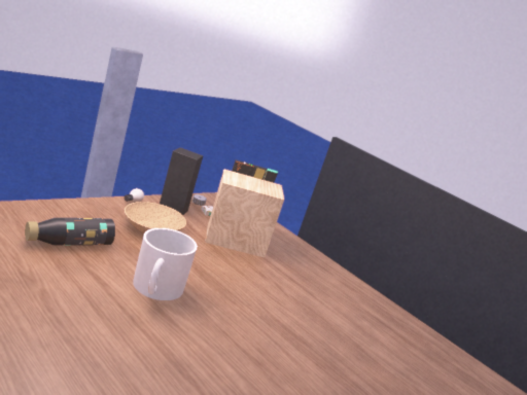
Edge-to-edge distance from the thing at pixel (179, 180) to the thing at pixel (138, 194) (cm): 3.4 cm
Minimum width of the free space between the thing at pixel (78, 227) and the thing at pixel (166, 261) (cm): 8.0 cm
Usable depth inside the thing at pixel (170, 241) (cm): 7.6 cm
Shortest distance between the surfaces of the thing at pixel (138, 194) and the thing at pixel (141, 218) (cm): 4.5 cm
